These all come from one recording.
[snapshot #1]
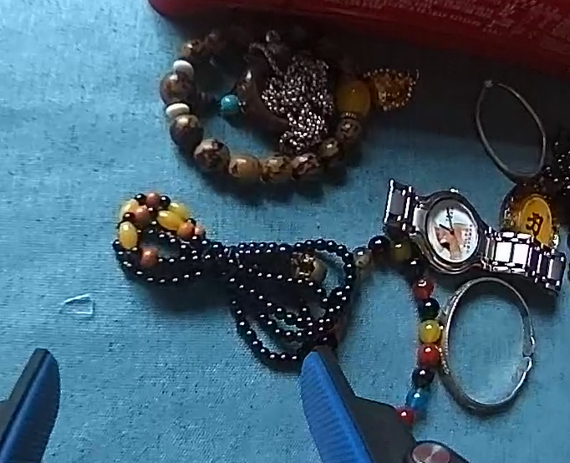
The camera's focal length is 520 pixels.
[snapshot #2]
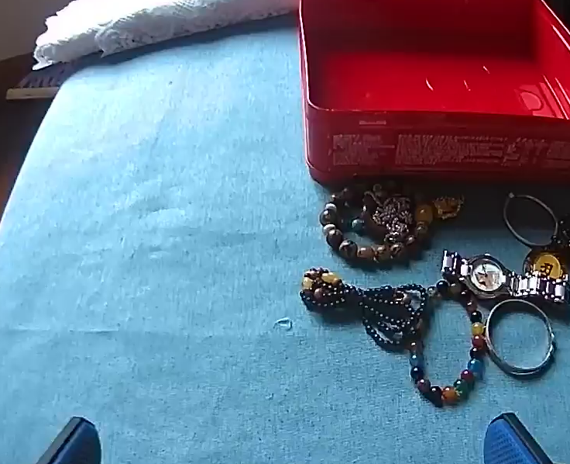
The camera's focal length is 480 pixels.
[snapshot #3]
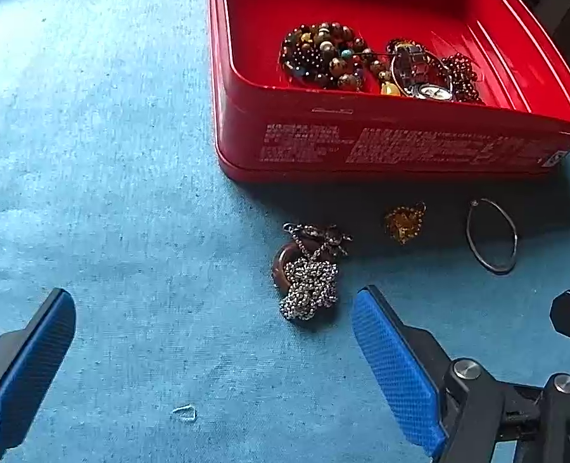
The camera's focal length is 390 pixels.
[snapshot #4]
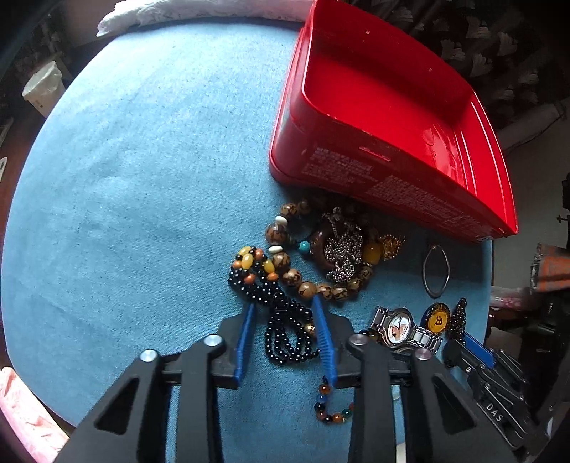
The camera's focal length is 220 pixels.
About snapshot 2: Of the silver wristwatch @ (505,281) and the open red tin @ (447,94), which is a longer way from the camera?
The open red tin

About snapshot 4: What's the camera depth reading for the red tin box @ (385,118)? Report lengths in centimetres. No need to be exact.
About 18 cm

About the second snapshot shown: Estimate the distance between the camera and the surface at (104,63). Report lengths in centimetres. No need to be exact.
About 47 cm

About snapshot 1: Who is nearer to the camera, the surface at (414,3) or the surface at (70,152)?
The surface at (70,152)

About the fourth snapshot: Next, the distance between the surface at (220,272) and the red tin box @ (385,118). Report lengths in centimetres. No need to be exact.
About 20 cm

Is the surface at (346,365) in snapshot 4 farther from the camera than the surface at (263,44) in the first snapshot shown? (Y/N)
N

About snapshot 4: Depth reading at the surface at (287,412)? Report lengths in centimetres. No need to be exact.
About 11 cm

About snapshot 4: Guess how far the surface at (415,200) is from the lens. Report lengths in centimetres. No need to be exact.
About 12 cm

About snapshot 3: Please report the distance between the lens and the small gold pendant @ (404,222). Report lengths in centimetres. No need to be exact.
About 20 cm

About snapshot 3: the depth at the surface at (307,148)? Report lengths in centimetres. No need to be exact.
About 17 cm

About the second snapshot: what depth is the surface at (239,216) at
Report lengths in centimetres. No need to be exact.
About 33 cm

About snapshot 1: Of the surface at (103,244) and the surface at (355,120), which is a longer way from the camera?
The surface at (355,120)

